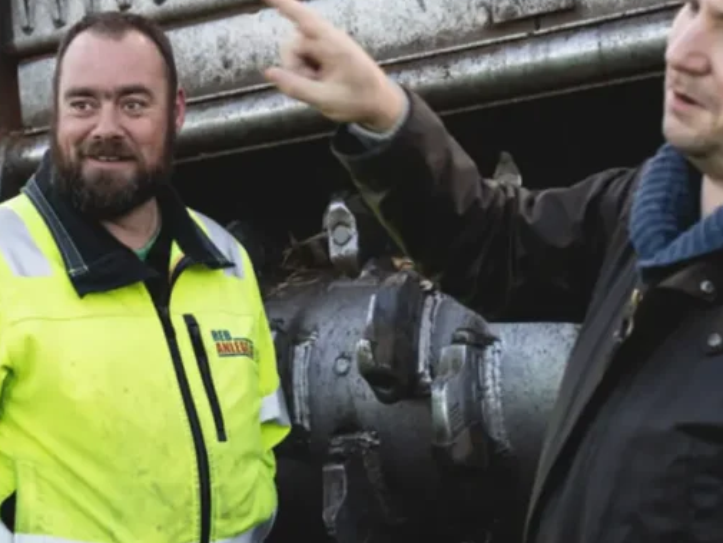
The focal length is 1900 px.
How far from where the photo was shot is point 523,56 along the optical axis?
3.01 metres

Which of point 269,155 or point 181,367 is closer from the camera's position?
point 181,367

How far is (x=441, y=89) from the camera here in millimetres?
3099

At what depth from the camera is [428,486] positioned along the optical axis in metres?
3.15

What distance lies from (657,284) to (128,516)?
1.09m

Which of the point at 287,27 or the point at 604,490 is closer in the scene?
the point at 604,490

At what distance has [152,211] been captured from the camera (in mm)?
2960

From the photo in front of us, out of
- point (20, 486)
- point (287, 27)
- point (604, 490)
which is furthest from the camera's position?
point (287, 27)

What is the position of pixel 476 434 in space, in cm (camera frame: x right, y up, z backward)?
(18, -25, -296)

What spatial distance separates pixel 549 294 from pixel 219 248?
2.91ft

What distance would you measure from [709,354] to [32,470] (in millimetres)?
1198

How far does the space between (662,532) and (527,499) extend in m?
1.26

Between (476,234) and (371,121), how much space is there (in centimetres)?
19

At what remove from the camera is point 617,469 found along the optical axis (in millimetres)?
1854

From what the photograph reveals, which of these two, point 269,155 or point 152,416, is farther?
point 269,155

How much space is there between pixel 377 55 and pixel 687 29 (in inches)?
50.4

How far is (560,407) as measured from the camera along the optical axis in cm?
203

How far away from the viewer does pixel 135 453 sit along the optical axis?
8.95 feet

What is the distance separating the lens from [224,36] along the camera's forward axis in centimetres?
338

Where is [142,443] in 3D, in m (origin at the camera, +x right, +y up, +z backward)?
(-0.31, -0.25, -2.73)

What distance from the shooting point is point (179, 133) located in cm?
347

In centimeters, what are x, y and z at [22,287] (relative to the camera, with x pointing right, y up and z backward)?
(-49, -2, -274)

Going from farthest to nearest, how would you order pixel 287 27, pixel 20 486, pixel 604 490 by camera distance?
1. pixel 287 27
2. pixel 20 486
3. pixel 604 490
